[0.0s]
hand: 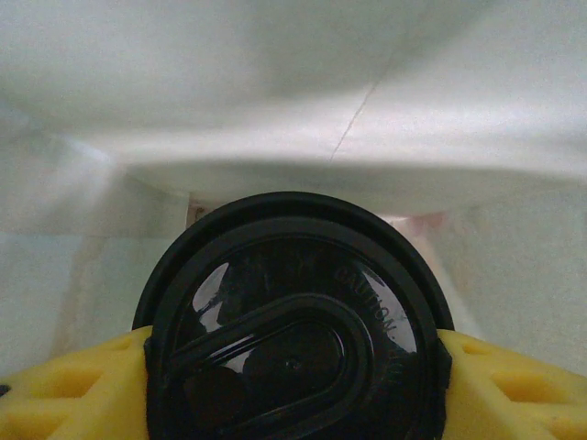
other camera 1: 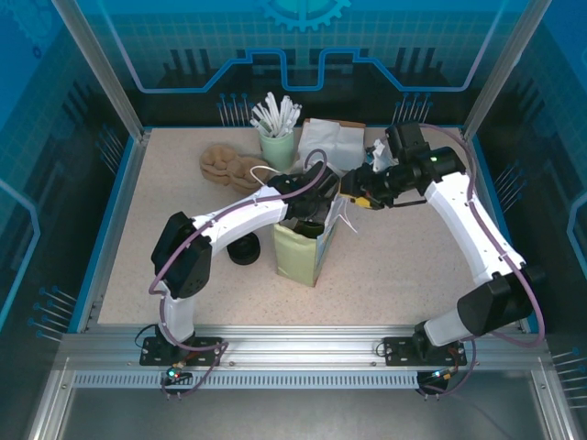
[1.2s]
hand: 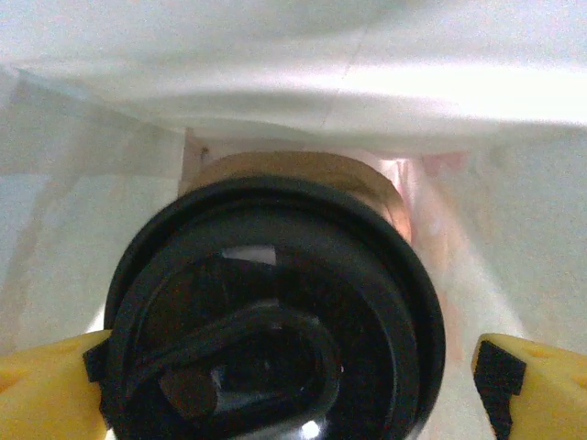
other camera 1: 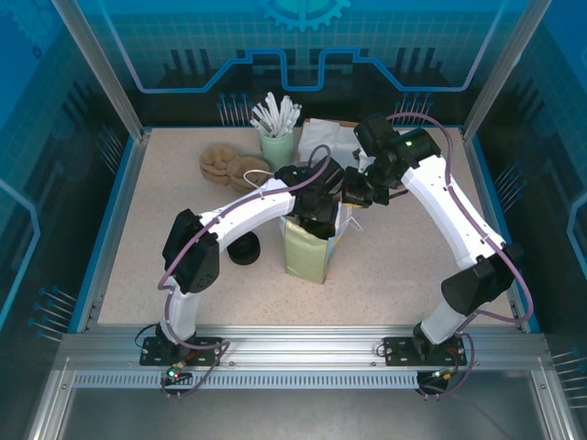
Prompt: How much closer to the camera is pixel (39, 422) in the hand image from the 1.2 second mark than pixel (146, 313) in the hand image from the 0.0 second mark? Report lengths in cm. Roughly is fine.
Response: 3

